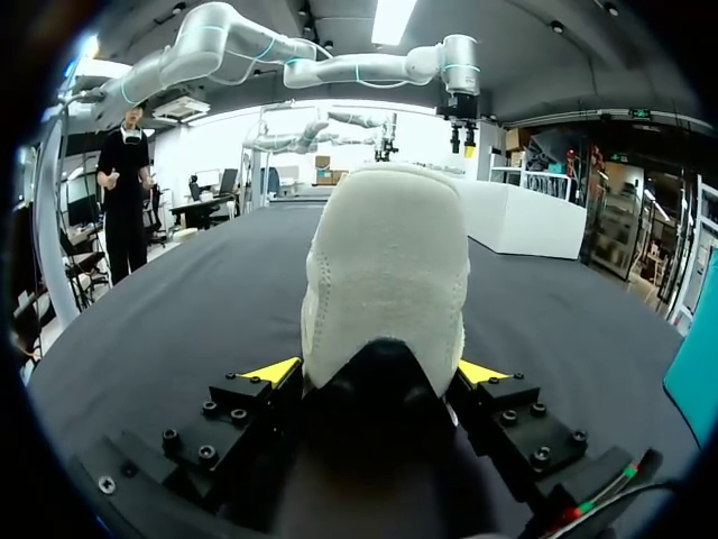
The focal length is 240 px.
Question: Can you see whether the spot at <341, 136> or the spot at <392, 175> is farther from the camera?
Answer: The spot at <341, 136>.

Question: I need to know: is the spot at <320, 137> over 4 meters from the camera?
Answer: No.

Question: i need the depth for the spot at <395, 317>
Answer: Approx. 0.09 meters.

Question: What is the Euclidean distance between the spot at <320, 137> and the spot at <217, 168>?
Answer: Approx. 3.80 meters.

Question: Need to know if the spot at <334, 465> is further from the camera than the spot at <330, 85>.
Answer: No.

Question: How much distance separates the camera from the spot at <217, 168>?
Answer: Approx. 3.95 meters.

